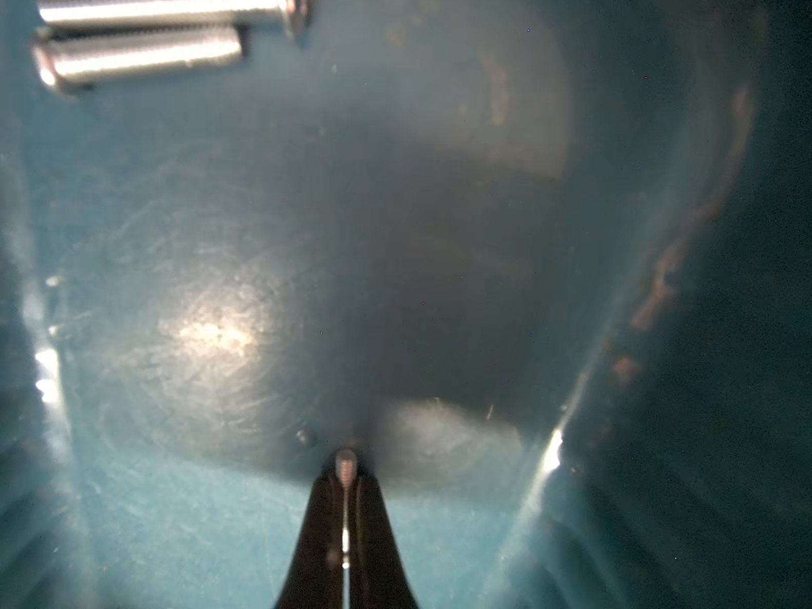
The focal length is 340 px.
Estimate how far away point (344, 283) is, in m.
0.077
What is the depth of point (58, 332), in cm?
8.1
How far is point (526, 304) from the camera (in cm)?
7.8
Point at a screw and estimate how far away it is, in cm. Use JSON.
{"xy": [81, 60], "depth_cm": 5.8}
